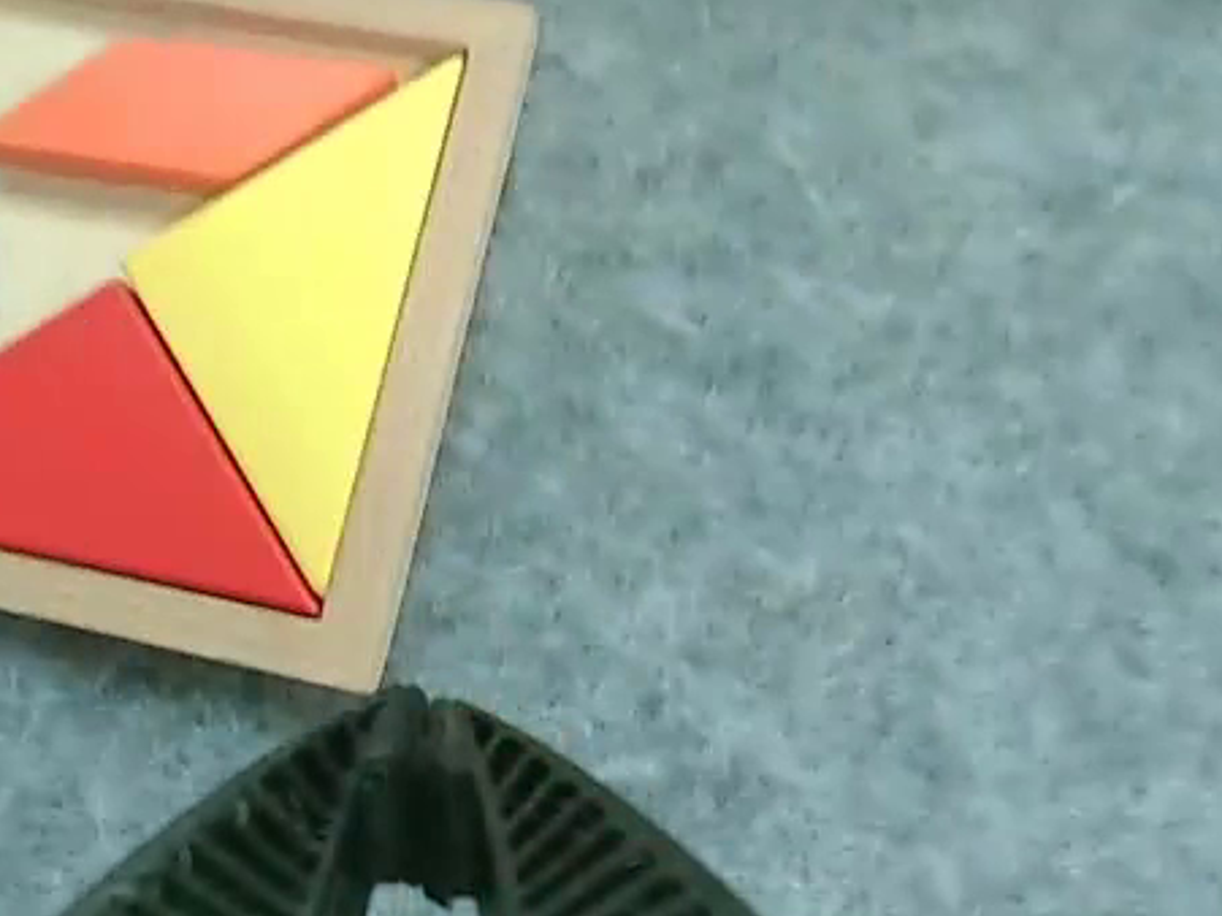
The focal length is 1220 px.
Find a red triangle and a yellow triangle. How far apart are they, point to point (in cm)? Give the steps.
Red triangle: at (74, 451), depth: about 20.0 cm
Yellow triangle: at (272, 291), depth: about 20.3 cm
Offset in the image plane: about 4.1 cm
Depth offset = 20.3 - 20.0 = 0.3 cm
Distance = sqrt(offset in the image plane^2 + depth offset^2) = sqrt(4.1^2 + 0.3^2) = 4.1 cm
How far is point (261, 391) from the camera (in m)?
0.200
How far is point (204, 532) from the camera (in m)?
0.195
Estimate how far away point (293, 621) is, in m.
0.192
